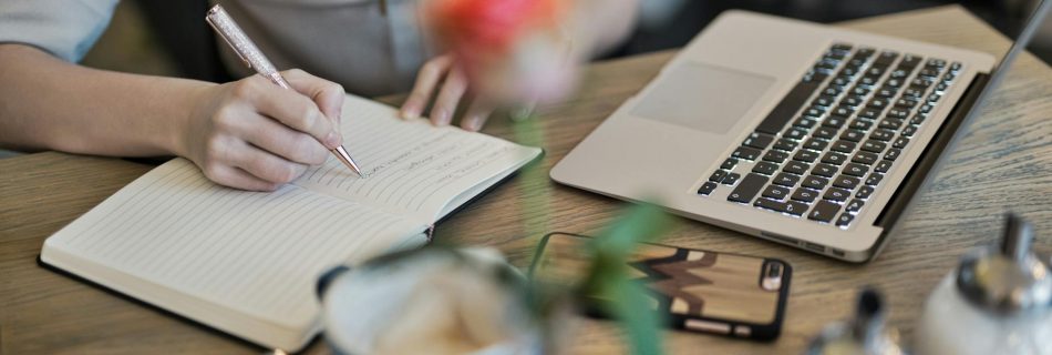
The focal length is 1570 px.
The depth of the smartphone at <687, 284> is 958mm.
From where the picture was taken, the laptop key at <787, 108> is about 1171mm away.
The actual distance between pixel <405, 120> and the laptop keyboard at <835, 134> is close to 319mm.
